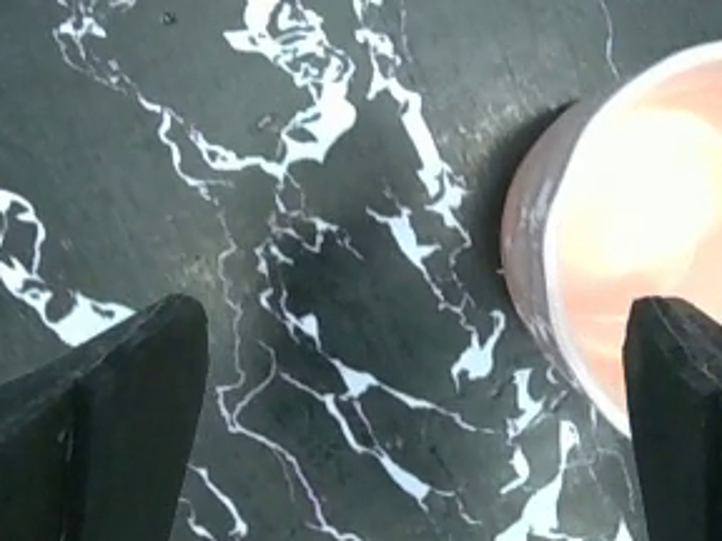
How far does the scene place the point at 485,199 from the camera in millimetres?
275

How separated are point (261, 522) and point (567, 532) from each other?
3.40 inches

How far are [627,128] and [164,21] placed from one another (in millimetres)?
131

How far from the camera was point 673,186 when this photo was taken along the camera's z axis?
27.0cm

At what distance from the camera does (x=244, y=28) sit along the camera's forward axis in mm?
272

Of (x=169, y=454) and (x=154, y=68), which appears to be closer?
(x=169, y=454)

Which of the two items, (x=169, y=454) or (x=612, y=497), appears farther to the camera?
(x=612, y=497)

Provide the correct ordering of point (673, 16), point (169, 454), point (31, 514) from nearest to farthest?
point (31, 514) → point (169, 454) → point (673, 16)

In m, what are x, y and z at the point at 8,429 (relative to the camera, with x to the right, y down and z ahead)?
(-0.032, 0.014, 0.096)

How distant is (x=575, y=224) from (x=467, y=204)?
0.03m

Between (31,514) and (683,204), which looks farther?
(683,204)

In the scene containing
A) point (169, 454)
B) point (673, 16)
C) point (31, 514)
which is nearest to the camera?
point (31, 514)

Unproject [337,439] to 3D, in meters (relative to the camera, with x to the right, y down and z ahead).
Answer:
(-0.006, 0.047, 0.281)

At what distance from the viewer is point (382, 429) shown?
28.1 cm

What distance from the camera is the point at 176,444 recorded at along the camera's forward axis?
0.461ft

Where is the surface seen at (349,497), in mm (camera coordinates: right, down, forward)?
(-3, 63, 283)

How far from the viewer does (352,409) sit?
0.28 m

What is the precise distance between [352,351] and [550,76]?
0.313 feet

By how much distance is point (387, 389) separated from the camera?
280mm

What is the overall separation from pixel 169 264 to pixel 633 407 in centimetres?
16.4

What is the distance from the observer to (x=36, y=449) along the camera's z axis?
0.09m

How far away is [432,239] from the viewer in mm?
276

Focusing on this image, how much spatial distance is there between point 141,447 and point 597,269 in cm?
17.7
